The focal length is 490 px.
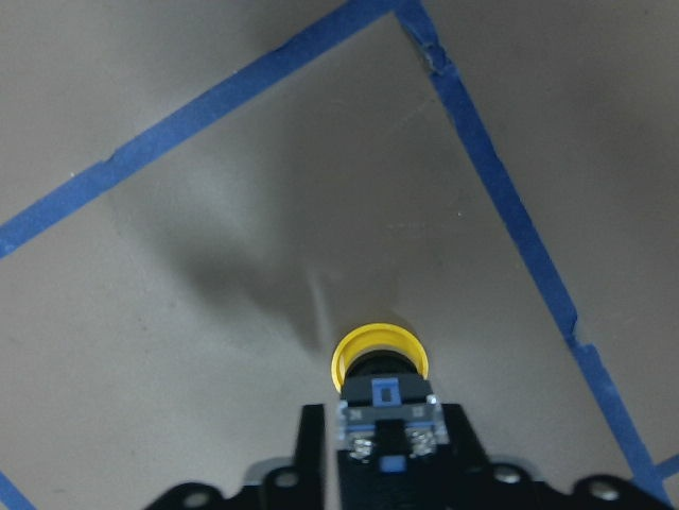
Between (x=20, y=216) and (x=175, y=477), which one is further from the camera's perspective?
(x=175, y=477)

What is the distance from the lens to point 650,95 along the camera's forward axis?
0.188 meters

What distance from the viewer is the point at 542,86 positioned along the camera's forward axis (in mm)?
184

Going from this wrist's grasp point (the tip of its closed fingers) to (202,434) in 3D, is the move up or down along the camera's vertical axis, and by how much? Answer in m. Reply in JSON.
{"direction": "down", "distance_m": 0.020}

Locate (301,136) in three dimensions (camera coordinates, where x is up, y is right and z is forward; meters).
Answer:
(0.044, -0.016, 0.184)

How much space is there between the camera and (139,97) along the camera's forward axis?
177 millimetres

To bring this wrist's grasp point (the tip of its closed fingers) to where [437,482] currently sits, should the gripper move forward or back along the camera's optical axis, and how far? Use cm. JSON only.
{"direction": "back", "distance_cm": 4.4}

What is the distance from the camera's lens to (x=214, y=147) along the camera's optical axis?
183 mm

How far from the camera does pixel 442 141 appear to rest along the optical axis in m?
0.188

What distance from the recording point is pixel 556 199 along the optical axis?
0.196 meters

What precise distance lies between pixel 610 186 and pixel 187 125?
16.6cm

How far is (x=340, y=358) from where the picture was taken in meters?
0.204

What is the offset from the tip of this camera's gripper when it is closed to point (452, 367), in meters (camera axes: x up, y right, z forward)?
(0.010, 0.035, 0.052)

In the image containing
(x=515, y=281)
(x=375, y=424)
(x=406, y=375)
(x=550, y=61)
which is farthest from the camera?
(x=515, y=281)

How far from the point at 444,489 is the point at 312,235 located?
107mm

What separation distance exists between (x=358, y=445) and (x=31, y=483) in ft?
0.574

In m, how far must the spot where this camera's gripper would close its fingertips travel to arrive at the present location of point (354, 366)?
0.030

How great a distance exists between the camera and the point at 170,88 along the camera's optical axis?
17.7 cm

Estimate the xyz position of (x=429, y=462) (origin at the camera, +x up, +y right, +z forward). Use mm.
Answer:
(-51, 21, 121)

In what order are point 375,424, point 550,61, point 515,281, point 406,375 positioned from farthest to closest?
point 515,281 > point 550,61 > point 406,375 > point 375,424

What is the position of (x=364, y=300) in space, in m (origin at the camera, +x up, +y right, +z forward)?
(-0.019, 0.008, 0.202)

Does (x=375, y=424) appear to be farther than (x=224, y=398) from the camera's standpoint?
No

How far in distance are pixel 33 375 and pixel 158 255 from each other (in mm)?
75

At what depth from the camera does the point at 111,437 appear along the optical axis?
21.2 centimetres

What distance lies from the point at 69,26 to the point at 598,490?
0.208 m

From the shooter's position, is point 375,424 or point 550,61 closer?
point 375,424

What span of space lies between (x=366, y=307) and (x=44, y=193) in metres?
0.131
